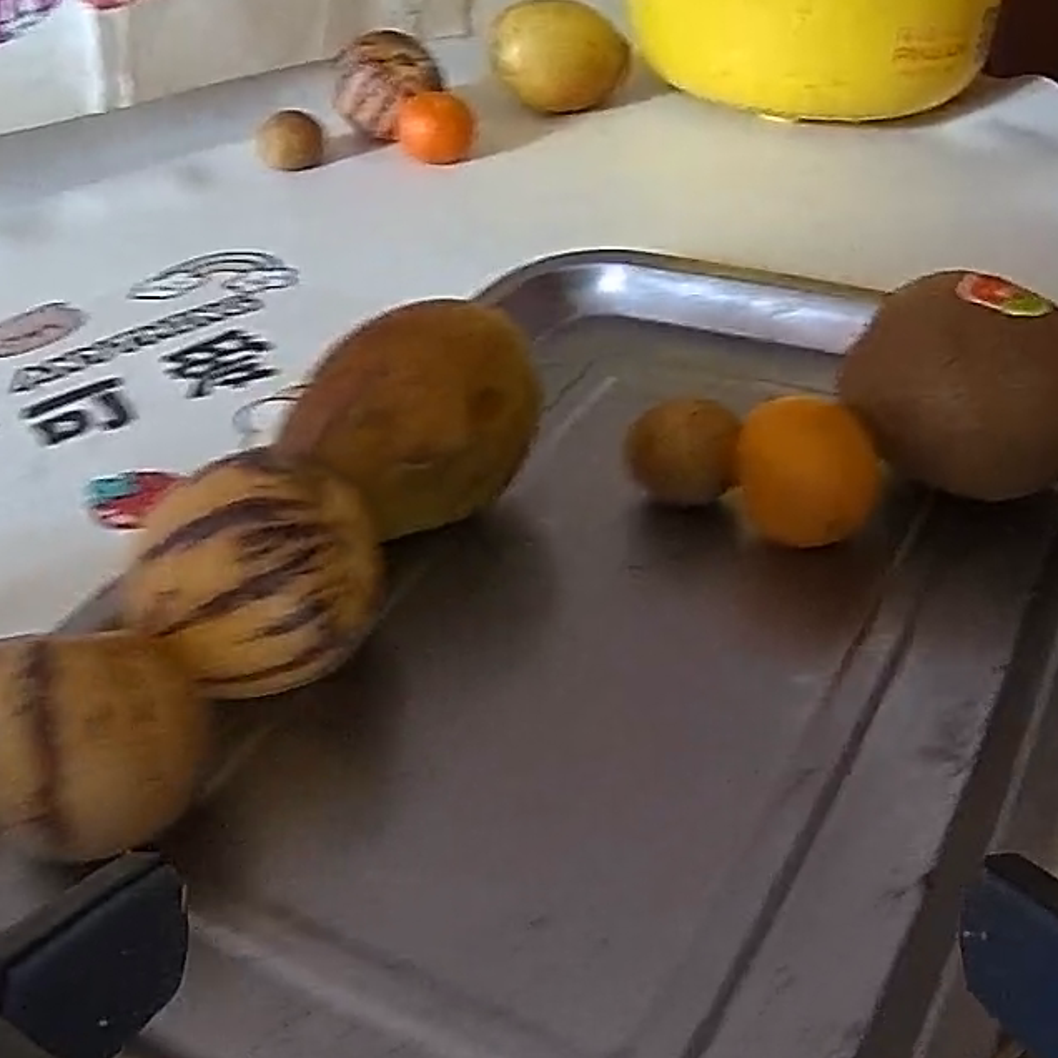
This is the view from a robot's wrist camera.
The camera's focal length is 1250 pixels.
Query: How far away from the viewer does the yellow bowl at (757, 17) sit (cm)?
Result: That's 47.5 cm.
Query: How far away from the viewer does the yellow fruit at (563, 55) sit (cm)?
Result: That's 52.6 cm.
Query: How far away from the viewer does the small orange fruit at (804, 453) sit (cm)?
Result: That's 27.0 cm.
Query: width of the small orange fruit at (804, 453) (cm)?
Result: Around 3.2 cm across.
